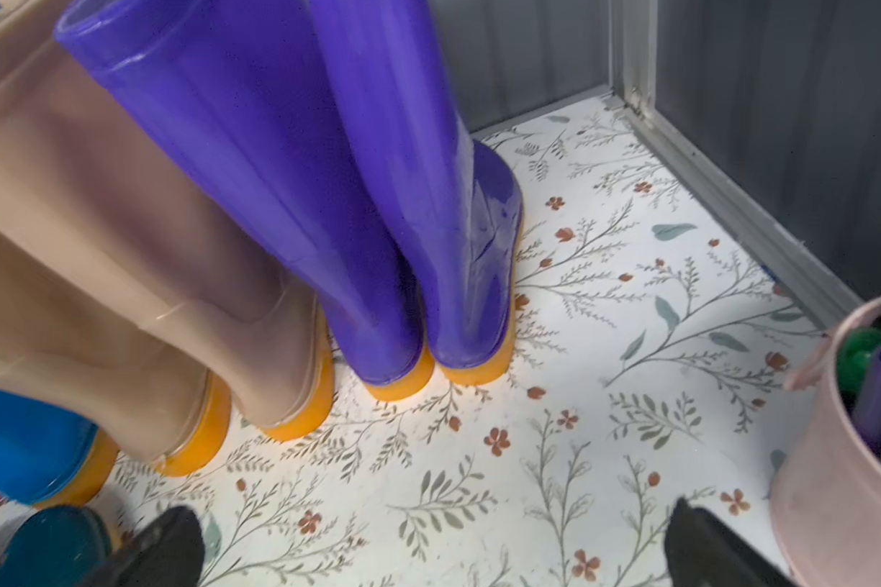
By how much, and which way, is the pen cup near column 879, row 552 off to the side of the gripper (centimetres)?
15.3cm right
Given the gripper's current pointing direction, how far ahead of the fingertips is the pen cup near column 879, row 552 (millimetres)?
48mm
